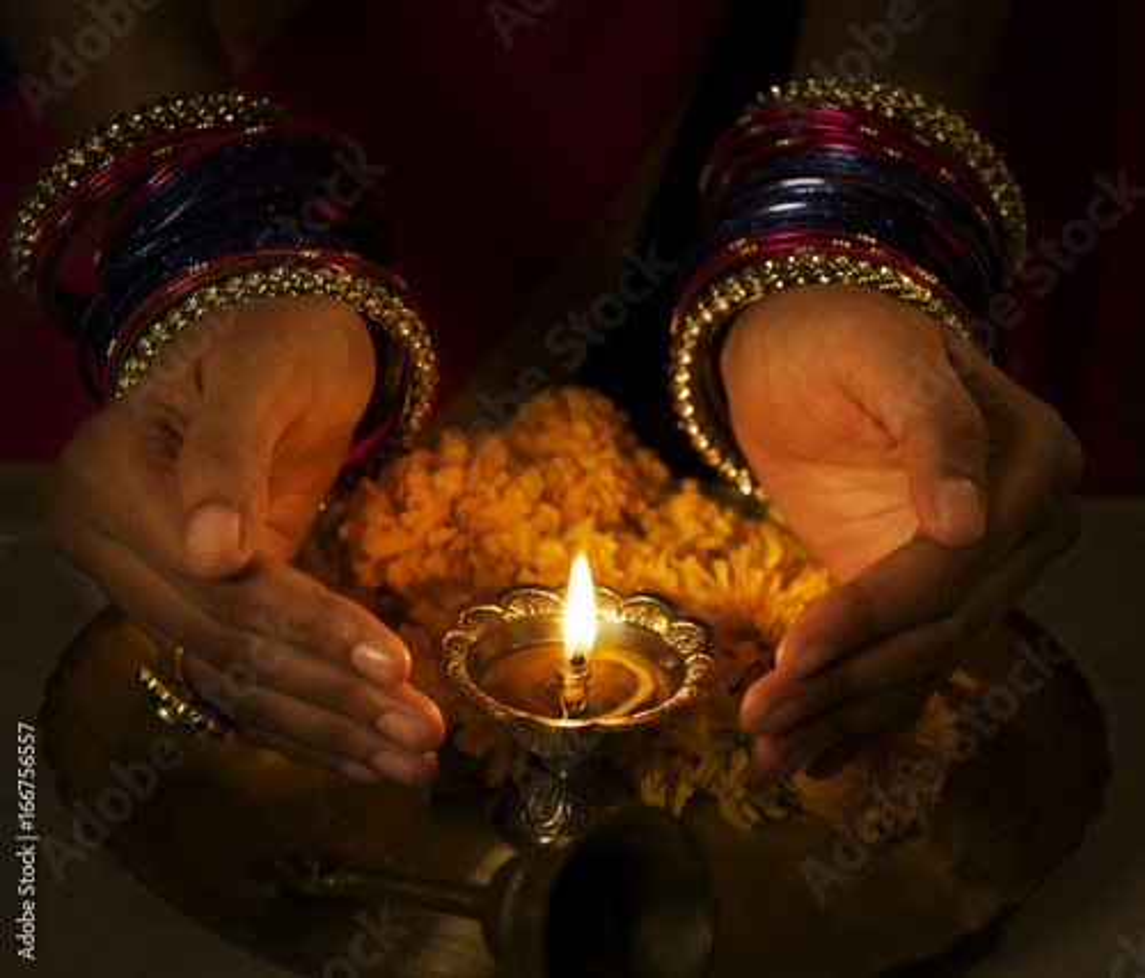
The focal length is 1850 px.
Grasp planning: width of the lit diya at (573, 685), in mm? 54 mm
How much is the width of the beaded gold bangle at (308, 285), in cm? 6.2 cm
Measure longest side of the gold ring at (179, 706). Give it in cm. 2.3 cm
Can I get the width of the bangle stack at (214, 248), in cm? 7.8 cm
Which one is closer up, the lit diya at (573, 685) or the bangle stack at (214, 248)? The lit diya
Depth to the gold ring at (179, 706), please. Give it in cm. 38.8 cm
